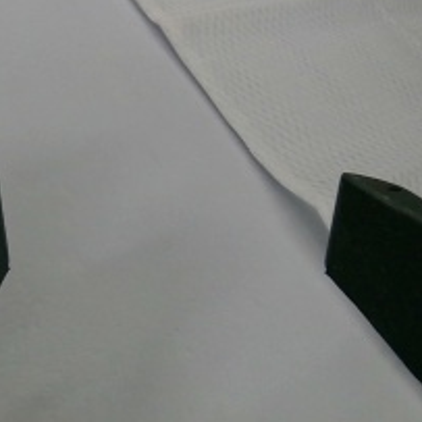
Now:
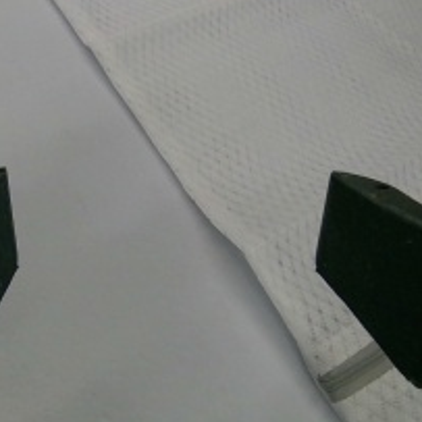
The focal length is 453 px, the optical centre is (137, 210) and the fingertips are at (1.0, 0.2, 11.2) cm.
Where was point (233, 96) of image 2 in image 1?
[290, 82]
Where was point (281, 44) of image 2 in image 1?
[329, 44]
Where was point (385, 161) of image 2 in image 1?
out of view
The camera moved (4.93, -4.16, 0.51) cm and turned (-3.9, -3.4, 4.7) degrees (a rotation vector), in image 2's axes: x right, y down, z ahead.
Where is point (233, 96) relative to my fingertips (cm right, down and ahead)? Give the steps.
In image 1: (290, 82)
Lens distortion: small
Without the rotation = (290, 82) rotated by (3.9, 3.4, -4.7) degrees = (312, 31)
Shift in x = 312 - 233 = 79 px
Pixels from centre = 312 - 137 = 175 px
Depth = (focal length * move right - pixels from centre * move ahead) / shift = (453 * 4.93 - 175 * 0.51) / 79 = (2233.29 - 89.25) / 79 = 2144.04 / 79 = 27.1 cm
Right of the camera = (x - centre x) * depth / focal length = (233 - 137) * 27.1 / 453 = 5.7 cm
Down from the camera = (y - centre y) * depth / focal length = (96 - 210) * 27.1 / 453 = -6.8 cm
From the fingertips = (right, down, depth) - fingertips = (5.7, -6.8, 27.1) - (1.0, 0.2, 11.2) = (4.7, -7.0, 15.9) cm
Is that point where the fingertips would close? no
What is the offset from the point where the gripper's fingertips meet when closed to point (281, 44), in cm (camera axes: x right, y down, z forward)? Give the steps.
In image 1: (329, 44)
Lens distortion: small
Without the rotation = (329, 44) rotated by (3.9, 3.4, -4.7) degrees = (351, -14)
Shift in x = 351 - 281 = 70 px
Pixels from centre = 351 - 137 = 214 px
Depth = (focal length * move right - pixels from centre * move ahead) / shift = (453 * 4.93 - 214 * 0.51) / 70 = (2233.29 - 109.14) / 70 = 2124.15 / 70 = 30.3 cm
Right of the camera = (x - centre x) * depth / focal length = (281 - 137) * 30.3 / 453 = 9.6 cm
Down from the camera = (y - centre y) * depth / focal length = (44 - 210) * 30.3 / 453 = -11.1 cm
From the fingertips = (right, down, depth) - fingertips = (9.6, -11.1, 30.3) - (1.0, 0.2, 11.2) = (8.6, -11.3, 19.1) cm
Is that point where the fingertips would close? no
